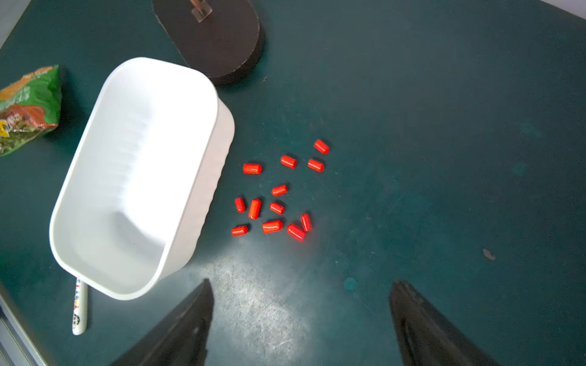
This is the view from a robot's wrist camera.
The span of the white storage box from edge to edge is 18 cm.
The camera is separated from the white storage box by 31 cm.
